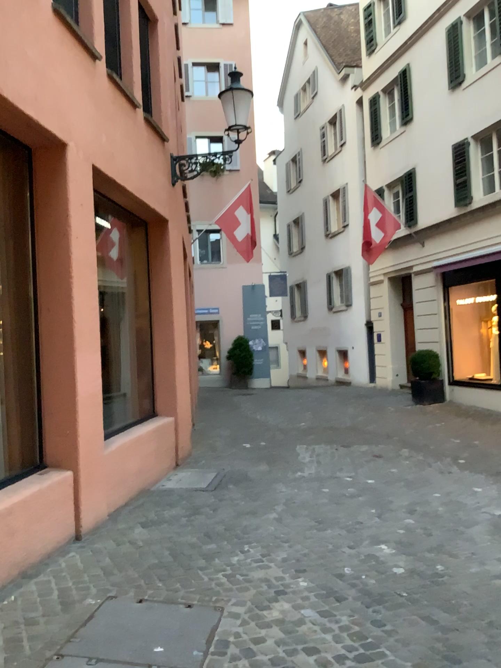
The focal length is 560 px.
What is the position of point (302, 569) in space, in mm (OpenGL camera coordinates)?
(363, -1648, -3811)

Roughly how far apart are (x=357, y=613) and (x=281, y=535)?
1.31 m

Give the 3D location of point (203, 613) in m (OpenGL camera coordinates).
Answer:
(-0.26, -1.62, -3.16)

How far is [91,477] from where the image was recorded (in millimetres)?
4641

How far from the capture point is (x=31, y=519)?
12.1 feet

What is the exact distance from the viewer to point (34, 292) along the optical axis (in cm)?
464

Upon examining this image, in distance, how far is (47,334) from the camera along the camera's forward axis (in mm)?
4520

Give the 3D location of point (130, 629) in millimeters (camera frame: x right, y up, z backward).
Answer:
(-628, -1595, -2955)

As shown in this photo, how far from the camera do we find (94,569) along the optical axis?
3.74 m

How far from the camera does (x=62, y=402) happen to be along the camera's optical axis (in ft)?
14.7

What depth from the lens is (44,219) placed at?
4.55 metres

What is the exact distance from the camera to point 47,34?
4.27 meters

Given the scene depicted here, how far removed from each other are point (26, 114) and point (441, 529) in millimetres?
4519

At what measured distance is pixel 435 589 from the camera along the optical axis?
3.55m
